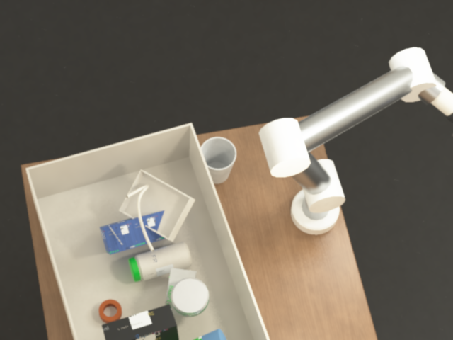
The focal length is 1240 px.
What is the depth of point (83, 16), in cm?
407.9
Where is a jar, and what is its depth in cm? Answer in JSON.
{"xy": [160, 261], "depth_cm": 286.4}
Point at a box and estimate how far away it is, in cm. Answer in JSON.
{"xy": [131, 233], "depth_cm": 284.9}
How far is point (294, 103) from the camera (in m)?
3.969
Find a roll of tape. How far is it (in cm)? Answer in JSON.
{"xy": [107, 304], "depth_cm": 286.1}
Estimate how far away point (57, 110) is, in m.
3.923
